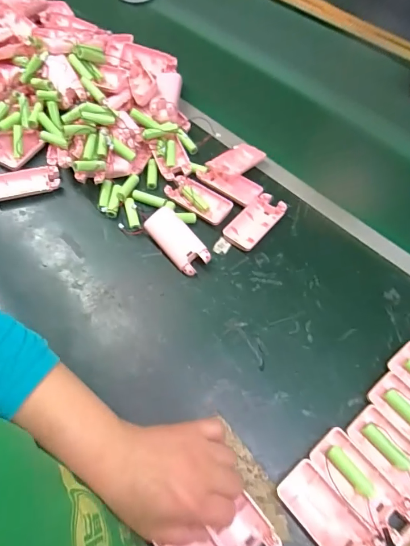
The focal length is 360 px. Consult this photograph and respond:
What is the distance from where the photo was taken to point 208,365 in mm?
411

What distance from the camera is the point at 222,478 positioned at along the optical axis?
0.309m

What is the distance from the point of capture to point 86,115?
0.531 m

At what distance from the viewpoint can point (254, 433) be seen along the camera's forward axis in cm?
38.2

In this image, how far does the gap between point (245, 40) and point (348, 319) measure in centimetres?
67.3

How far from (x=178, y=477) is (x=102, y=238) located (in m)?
0.320

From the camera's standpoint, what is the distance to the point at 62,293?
1.474 feet

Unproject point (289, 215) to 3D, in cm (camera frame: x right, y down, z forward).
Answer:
(11.6, -8.0, 51.6)

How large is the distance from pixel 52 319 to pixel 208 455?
241 millimetres

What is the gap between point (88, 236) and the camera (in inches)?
19.57

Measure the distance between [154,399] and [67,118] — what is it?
441 mm

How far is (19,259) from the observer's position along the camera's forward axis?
469mm

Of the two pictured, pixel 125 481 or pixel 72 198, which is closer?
pixel 125 481

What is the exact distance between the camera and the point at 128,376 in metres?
0.399

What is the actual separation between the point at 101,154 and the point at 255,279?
0.285m

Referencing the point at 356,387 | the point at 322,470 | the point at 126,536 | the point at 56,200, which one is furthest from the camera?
the point at 56,200

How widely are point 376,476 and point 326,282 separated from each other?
216mm

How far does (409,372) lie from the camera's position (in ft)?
1.343

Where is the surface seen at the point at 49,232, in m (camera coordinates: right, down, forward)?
(-0.219, -0.056, 0.497)

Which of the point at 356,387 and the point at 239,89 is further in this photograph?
the point at 239,89

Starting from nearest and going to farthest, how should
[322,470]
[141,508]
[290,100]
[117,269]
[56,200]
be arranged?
[141,508]
[322,470]
[117,269]
[56,200]
[290,100]

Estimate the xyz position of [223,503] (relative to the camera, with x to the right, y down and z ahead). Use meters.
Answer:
(0.014, 0.189, 0.298)

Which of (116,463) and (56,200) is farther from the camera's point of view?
(56,200)
